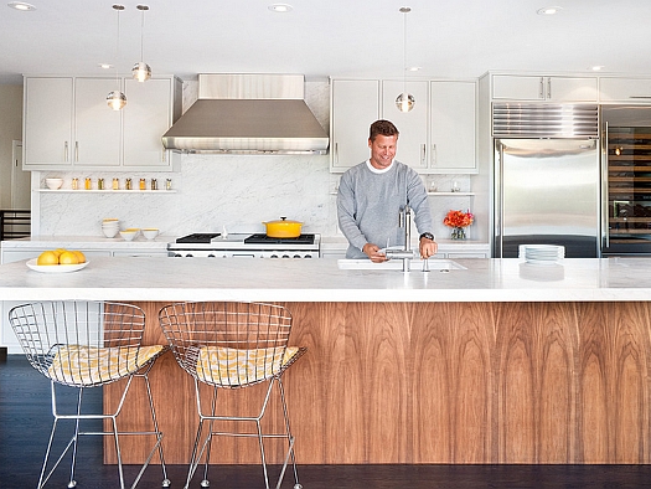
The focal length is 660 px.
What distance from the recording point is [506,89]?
17.1ft

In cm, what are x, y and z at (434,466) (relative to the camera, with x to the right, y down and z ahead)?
(48, 98, 294)

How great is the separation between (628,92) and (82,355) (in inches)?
181

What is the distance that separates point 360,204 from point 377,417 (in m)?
1.35

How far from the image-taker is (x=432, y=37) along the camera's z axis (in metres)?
4.26

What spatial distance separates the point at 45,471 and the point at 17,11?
100 inches

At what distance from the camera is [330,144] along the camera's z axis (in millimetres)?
5426

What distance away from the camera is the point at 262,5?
3.64m

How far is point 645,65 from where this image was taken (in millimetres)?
5002

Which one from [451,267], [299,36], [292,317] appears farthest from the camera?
[299,36]

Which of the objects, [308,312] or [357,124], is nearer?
[308,312]

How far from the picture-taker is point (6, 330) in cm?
505

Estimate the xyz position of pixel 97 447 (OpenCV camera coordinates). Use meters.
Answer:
(-1.09, 0.97, 3.16)

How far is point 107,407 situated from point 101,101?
3.27 meters

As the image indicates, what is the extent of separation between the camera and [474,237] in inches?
223

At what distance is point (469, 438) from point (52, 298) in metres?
1.85

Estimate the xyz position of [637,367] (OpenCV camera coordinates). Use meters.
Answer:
(1.38, 0.55, 2.92)

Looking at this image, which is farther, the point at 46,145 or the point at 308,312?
the point at 46,145

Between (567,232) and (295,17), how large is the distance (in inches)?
108

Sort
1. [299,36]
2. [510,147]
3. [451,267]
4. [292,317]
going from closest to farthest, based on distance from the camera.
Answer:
[292,317] < [451,267] < [299,36] < [510,147]

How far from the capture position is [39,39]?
14.4ft

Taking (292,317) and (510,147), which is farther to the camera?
(510,147)

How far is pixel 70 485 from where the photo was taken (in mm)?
2675
